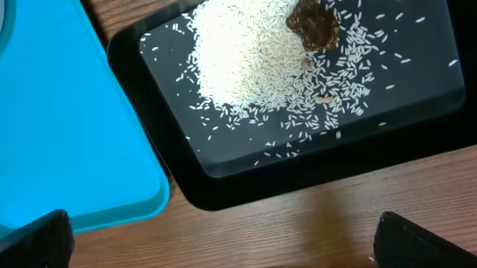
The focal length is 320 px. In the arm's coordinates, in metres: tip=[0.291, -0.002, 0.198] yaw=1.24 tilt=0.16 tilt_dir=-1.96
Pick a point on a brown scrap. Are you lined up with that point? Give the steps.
Brown scrap: at (313, 23)
Where the gripper would land: (259, 59)
Error right in the image ≈ 0.040 m
Error up in the image ≈ 0.034 m
Image right, in the arm's axes = (cos(yaw), sin(yaw)) = (cos(1.24), sin(1.24)) = (0.325, 0.946)
Image up, in the arm's axes = (-sin(yaw), cos(yaw)) = (-0.946, 0.325)
Move = error right × image right + error up × image up = 0.040 × (0.325, 0.946) + 0.034 × (-0.946, 0.325) = (-0.019, 0.049) m
New position = tip + move = (0.291, -0.002) + (-0.019, 0.049) = (0.272, 0.047) m
Length of the move = √((-0.019)² + 0.049²) = 0.053 m
Lined up (within 0.02 m)? 0.053 ≥ 0.02, so no
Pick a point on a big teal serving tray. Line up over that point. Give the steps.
Big teal serving tray: at (52, 153)
Where the gripper would land: (259, 59)
Error right in the image ≈ -0.233 m
Error up in the image ≈ -0.121 m
Image right, in the arm's axes = (cos(yaw), sin(yaw)) = (cos(1.24), sin(1.24)) = (0.325, 0.946)
Image up, in the arm's axes = (-sin(yaw), cos(yaw)) = (-0.946, 0.325)
Move = error right × image right + error up × image up = -0.233 × (0.325, 0.946) + (-0.121) × (-0.946, 0.325) = (0.039, -0.260) m
New position = tip + move = (0.291, -0.002) + (0.039, -0.260) = (0.330, -0.262) m
Length of the move = √(0.039² + (-0.260)²) = 0.263 m
Lined up already (within 0.02 m)? 0.263 ≥ 0.02, so no
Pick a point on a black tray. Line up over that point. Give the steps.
Black tray: at (443, 119)
Where the gripper would land: (259, 59)
Error right in the image ≈ 0.159 m
Error up in the image ≈ -0.046 m
Image right, in the arm's axes = (cos(yaw), sin(yaw)) = (cos(1.24), sin(1.24)) = (0.325, 0.946)
Image up, in the arm's axes = (-sin(yaw), cos(yaw)) = (-0.946, 0.325)
Move = error right × image right + error up × image up = 0.159 × (0.325, 0.946) + (-0.046) × (-0.946, 0.325) = (0.095, 0.135) m
New position = tip + move = (0.291, -0.002) + (0.095, 0.135) = (0.386, 0.133) m
Length of the move = √(0.095² + 0.135²) = 0.165 m
Lined up already (within 0.02 m)? 0.165 ≥ 0.02, so no
